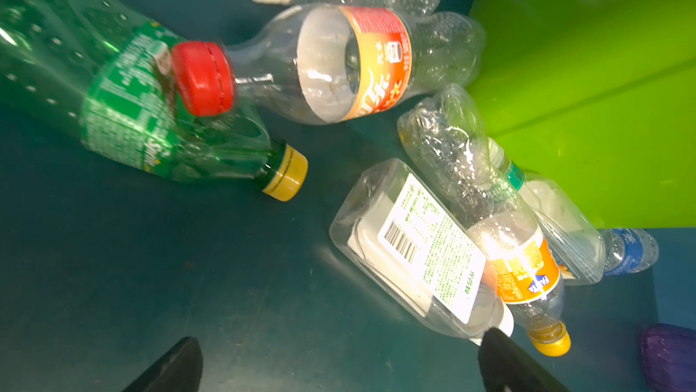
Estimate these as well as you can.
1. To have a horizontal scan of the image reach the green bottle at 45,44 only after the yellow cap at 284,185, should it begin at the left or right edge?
right
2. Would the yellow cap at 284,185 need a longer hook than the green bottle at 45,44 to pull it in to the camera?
yes
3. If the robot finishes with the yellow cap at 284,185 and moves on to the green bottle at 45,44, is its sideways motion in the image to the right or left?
left
